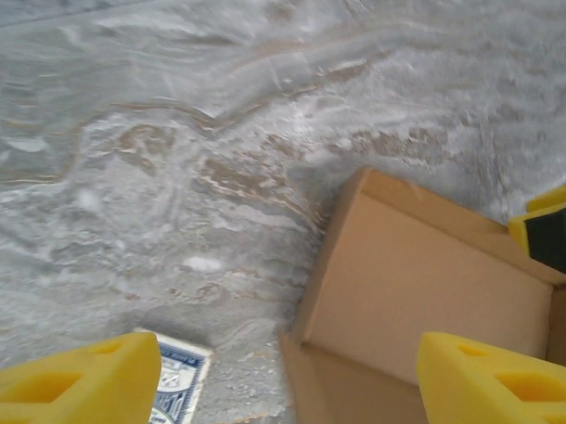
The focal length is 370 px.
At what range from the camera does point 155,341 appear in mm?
91

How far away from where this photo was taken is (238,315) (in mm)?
320

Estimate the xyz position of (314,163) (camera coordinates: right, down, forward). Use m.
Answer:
(0.031, -0.048, 0.368)

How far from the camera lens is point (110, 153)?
32.3 cm

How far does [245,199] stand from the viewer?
0.34 meters

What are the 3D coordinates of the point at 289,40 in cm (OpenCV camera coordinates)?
(0.7, -18.4, 39.1)

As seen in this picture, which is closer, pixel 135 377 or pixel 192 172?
pixel 135 377

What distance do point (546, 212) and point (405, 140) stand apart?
0.494 feet

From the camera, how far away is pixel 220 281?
322 millimetres

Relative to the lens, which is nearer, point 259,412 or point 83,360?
point 83,360

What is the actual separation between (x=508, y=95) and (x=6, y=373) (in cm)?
53.7

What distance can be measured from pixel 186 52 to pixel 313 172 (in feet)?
0.57

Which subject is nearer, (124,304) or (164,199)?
(124,304)

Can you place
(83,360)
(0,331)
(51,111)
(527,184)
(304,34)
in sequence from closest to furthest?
(83,360), (0,331), (51,111), (304,34), (527,184)

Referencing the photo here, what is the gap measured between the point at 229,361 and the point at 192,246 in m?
0.10

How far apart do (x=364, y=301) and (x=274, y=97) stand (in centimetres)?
22.0

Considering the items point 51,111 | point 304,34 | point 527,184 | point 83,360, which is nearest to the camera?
point 83,360

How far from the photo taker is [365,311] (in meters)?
0.34

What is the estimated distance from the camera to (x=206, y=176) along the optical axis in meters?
0.34

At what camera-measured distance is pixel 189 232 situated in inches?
12.79

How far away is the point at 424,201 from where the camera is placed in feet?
1.14

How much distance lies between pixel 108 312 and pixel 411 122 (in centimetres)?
35.8

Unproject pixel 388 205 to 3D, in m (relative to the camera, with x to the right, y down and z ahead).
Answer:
(0.106, -0.006, 0.367)
